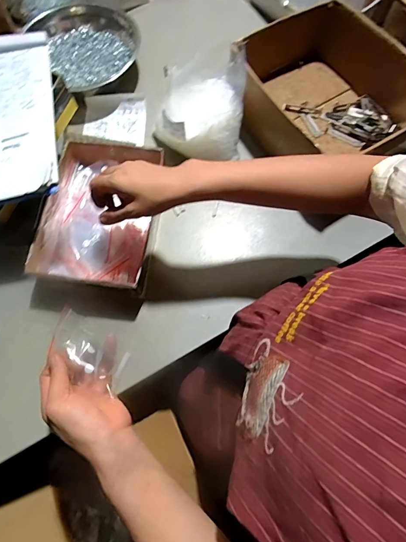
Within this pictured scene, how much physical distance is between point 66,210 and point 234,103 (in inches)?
13.75

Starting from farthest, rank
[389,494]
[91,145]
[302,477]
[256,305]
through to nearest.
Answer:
[91,145], [256,305], [302,477], [389,494]

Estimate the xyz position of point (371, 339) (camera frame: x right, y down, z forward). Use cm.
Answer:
(12.0, 4.7, 25.2)

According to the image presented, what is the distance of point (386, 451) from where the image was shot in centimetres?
20.6

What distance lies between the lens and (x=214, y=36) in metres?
0.696

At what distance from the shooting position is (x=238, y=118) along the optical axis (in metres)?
0.591

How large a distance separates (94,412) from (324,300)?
26.1 centimetres

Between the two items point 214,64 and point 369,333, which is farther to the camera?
point 214,64

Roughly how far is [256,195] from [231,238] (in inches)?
7.13

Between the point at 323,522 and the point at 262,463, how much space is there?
71 millimetres

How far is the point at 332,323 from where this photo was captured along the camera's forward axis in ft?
0.945

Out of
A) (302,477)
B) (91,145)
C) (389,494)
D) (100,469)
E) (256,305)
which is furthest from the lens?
(91,145)

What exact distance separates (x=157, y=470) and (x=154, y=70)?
739mm

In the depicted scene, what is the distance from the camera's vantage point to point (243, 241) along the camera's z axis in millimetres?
602

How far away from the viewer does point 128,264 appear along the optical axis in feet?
1.764

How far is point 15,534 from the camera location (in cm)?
57.3

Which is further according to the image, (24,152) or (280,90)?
(280,90)

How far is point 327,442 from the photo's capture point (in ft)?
0.752

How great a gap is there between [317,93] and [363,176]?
415mm

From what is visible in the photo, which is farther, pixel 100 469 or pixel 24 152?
pixel 24 152

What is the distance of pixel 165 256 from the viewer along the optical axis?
56.6cm

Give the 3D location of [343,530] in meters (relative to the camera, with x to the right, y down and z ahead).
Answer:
(0.077, 0.141, 0.203)

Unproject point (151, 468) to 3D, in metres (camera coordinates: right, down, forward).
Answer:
(-0.054, 0.199, 0.364)
